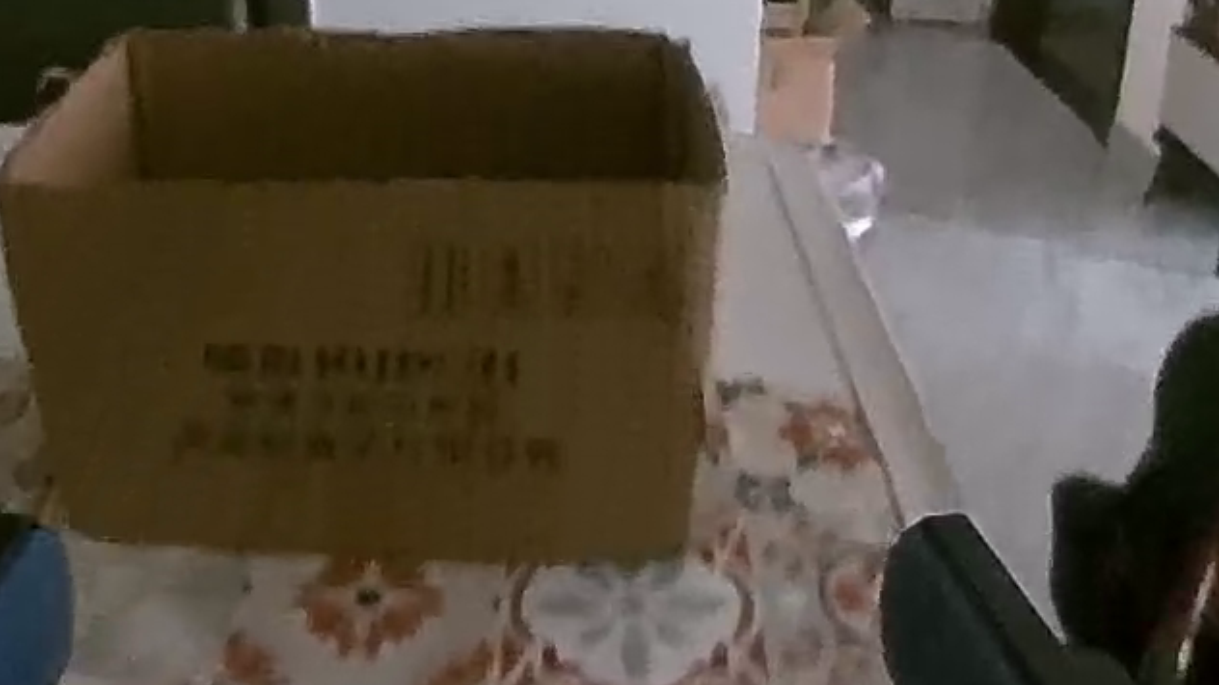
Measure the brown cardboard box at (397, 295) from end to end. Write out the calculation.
Actual span ≈ 22.7 cm
Edges: (12, 295), (712, 295)
Apparent span = 712 - 12 = 700 px
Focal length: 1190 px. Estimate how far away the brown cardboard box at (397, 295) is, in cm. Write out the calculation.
Depth = focal length · actual span / apparent span = 1190 · 22.7 / 700 = 38.6 cm
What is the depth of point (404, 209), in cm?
35.0
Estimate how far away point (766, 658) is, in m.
0.366
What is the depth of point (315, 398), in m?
0.382
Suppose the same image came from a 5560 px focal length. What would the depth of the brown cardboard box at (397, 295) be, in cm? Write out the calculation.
Depth = focal length · actual span / apparent span = 5560 · 22.7 / 700 = 180.3 cm
